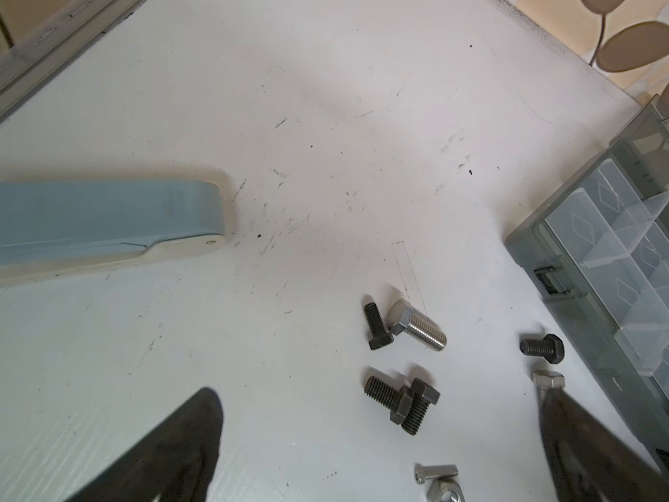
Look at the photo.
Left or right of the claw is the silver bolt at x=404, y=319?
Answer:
right
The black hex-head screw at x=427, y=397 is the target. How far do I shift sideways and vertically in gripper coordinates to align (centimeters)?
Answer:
3.5 right, then 12.8 down
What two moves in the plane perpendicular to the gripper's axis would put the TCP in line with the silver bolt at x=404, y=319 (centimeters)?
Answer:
1.9 right, then 8.6 down
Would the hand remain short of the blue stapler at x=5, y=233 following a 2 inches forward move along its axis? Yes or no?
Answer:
yes
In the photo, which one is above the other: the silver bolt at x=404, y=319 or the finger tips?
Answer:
the silver bolt at x=404, y=319
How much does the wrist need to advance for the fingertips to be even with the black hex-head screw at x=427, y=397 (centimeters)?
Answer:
9.8
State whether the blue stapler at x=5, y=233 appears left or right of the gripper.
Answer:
left
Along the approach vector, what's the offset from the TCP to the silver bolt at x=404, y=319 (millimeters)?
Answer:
130
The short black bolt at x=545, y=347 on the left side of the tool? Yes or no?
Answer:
no
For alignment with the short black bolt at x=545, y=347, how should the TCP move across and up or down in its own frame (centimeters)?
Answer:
14.9 right, then 13.6 down
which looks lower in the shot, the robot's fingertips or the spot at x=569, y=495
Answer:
the spot at x=569, y=495
